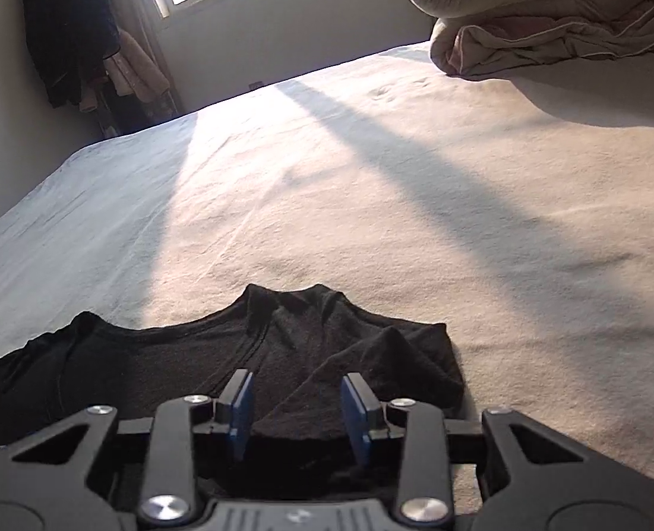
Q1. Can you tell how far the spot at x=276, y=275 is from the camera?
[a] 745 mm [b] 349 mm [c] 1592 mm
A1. [b]

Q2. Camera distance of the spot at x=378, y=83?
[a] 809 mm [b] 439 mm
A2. [a]

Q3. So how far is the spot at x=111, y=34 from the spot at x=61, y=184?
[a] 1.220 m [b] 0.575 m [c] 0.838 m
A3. [a]

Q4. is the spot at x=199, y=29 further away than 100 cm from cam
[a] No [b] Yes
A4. [b]

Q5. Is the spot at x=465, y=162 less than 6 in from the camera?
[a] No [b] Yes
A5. [a]

